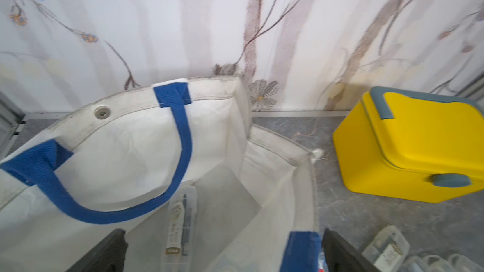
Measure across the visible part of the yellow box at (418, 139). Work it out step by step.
Physical span ~ 19.2 cm
Endpoints: (410, 199), (425, 93)
Apparent span = sqrt((425 - 410)**2 + (199 - 93)**2) = 107 px
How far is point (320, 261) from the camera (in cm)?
31.0
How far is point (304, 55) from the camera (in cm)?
41.9
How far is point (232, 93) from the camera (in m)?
0.235
